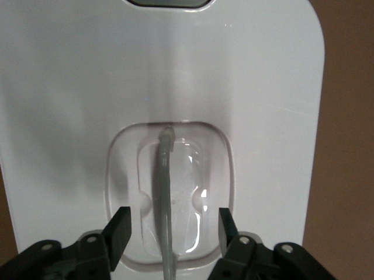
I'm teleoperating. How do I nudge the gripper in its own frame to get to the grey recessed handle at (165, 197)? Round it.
About 0 inches left, 1 inch up and 1 inch forward.
